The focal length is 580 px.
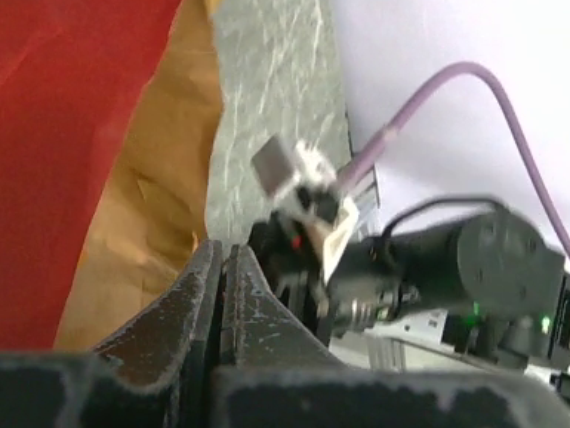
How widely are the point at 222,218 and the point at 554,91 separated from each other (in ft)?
1.44

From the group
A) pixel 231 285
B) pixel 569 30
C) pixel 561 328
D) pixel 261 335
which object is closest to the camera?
pixel 261 335

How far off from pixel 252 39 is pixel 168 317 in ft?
1.98

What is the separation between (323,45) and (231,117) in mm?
211

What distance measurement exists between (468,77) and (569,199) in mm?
209

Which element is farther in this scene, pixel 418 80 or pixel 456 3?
pixel 418 80

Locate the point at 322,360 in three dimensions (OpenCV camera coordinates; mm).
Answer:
(5, 19, 78)

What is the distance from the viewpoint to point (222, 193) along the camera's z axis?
0.65 metres

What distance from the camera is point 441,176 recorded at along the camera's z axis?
0.87 meters

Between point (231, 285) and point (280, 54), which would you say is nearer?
point (231, 285)

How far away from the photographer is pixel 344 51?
2.810 ft

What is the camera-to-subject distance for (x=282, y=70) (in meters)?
0.71

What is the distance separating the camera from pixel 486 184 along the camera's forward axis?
841 millimetres

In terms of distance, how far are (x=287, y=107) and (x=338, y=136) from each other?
0.13 meters

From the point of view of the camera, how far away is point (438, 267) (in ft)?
1.09

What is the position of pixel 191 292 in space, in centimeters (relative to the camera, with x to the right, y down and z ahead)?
(-1.7, 1.4, 10.5)

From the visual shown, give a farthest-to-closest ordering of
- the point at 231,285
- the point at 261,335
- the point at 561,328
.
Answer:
1. the point at 561,328
2. the point at 231,285
3. the point at 261,335

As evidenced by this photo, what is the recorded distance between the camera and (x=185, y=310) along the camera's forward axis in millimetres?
97

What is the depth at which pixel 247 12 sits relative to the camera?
0.64m

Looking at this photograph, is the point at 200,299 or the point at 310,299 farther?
the point at 310,299

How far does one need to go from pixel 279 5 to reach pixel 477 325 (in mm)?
459

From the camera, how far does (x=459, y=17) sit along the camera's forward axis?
742 millimetres

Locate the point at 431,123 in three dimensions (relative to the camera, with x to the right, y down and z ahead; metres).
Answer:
(0.210, -0.130, 0.840)
